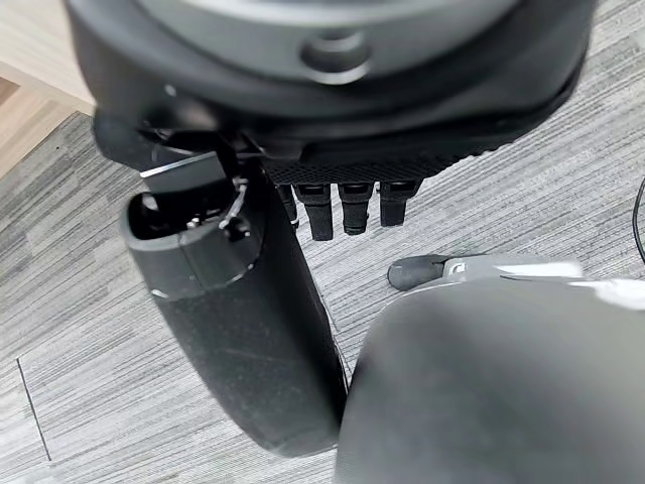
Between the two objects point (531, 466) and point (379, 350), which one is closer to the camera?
point (531, 466)

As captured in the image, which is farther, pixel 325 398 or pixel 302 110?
pixel 325 398

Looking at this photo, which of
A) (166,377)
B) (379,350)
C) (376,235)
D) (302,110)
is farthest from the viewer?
(166,377)

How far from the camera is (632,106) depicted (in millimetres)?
508

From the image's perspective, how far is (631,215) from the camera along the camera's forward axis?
51.2 cm

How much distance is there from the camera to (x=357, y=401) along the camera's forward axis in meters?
0.087

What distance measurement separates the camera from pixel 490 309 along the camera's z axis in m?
0.090

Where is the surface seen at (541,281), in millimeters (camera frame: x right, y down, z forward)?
(72, 10, 100)

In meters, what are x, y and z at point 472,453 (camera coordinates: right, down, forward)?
(0.031, 0.041, 0.062)

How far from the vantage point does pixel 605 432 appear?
0.195 ft

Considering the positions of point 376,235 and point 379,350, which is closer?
point 379,350

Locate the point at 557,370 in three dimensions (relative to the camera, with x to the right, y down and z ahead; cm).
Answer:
(5.5, 2.8, 7.1)

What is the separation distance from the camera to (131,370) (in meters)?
0.831

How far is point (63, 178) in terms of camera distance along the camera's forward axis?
2.957ft

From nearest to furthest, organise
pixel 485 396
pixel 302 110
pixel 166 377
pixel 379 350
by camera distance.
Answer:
pixel 302 110 < pixel 485 396 < pixel 379 350 < pixel 166 377

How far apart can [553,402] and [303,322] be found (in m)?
0.057

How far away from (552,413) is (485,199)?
1.911 ft

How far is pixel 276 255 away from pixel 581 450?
0.073 metres

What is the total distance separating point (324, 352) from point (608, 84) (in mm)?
734

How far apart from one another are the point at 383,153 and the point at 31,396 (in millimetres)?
1401

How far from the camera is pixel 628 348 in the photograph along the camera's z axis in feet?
0.241

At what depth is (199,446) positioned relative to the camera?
0.756m
